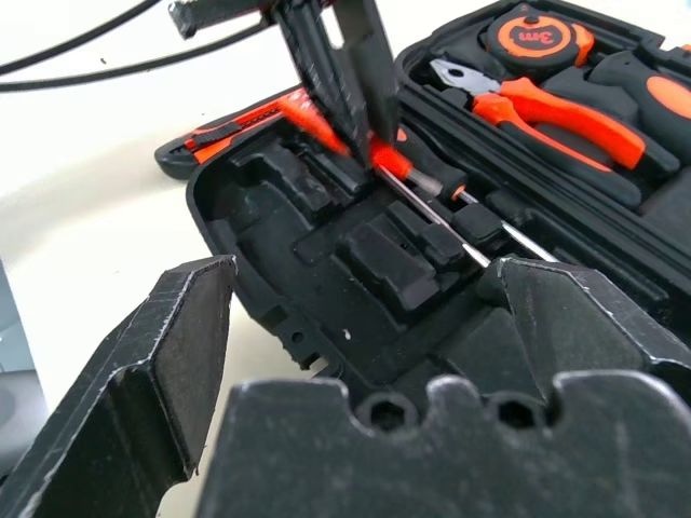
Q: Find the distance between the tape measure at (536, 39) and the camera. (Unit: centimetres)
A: about 27.2 centimetres
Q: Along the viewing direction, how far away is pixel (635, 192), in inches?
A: about 7.6 inches
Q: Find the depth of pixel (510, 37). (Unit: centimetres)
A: about 27.7 centimetres
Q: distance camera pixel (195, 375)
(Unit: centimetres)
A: about 7.2 centimetres
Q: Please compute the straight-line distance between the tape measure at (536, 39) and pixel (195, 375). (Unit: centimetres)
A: about 29.6 centimetres
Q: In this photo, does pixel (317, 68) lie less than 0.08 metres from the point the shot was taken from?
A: no
